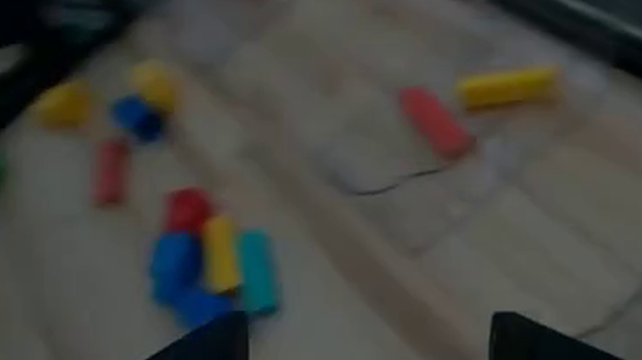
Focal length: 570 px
how far away is the point at <621, 352> from the camera in this shot
Report lengths in centimeters. No need to be exact. Just the number.

35

Along the optical axis, what's the offset from the point at <567, 320> to the point at <493, 64>? Report lengths in centimeters. No need to be exact. Just the number.

14

Could you estimate how far the point at <370, 292> is from the camera? Report lengths in centimeters. No need to be exact. Just the number.

43

